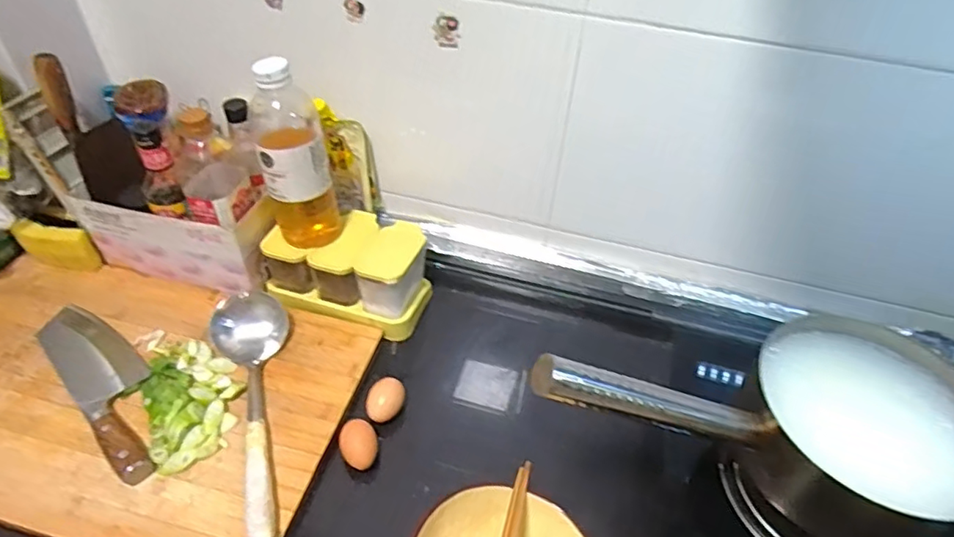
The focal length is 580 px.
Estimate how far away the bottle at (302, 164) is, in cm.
71.4
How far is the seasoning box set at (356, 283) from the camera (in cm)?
79.9
